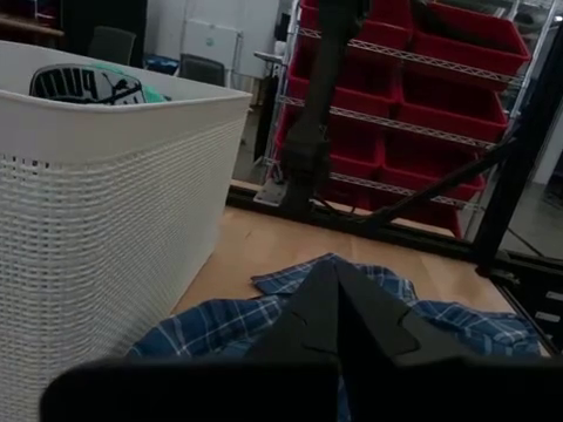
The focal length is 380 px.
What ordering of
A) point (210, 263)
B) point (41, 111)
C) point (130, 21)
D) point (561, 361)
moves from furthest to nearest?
point (130, 21), point (210, 263), point (41, 111), point (561, 361)

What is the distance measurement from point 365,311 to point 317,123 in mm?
618

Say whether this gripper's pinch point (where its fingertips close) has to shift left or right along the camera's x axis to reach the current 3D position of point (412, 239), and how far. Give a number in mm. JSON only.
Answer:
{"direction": "right", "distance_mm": 227}

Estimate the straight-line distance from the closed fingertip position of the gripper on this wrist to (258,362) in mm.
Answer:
75

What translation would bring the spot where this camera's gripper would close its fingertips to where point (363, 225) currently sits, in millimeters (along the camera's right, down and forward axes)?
(136, 8, 594)

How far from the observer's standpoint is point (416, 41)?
56.81 inches

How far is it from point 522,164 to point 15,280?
2.250 ft

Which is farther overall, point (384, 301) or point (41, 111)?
point (41, 111)

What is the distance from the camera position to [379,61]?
5.246 ft

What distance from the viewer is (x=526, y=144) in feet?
1.955

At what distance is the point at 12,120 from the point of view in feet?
0.482

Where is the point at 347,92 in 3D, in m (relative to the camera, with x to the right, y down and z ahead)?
(0.294, -0.525, 1.664)

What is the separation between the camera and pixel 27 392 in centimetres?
20.0

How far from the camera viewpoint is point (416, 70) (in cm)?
156.4

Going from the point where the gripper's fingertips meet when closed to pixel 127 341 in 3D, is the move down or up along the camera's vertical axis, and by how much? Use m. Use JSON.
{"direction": "down", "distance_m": 0.069}

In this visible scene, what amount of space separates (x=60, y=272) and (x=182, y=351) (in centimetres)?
11.9

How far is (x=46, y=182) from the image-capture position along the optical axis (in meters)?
0.162

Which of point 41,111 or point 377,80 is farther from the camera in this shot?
point 377,80

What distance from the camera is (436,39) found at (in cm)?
139.8

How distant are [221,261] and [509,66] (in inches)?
57.34

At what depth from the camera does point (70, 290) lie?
0.618 ft

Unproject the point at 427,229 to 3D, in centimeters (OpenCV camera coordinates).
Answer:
(31.1, 3.9, 79.1)

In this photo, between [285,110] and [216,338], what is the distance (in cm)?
155.7

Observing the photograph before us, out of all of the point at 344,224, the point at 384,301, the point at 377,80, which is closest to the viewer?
the point at 384,301

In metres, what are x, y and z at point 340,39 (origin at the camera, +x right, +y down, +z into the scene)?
(0.099, -0.287, 0.629)
